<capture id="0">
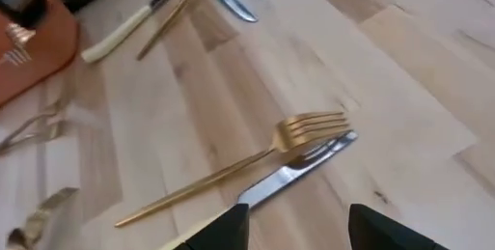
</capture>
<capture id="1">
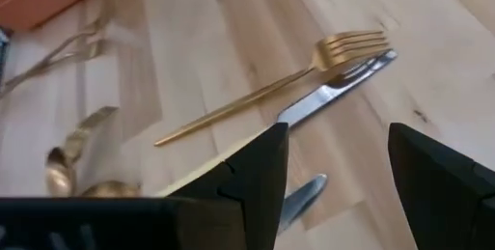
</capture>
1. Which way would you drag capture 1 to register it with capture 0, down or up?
down
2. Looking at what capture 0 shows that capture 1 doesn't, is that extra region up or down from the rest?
up
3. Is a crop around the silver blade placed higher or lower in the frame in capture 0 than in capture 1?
lower
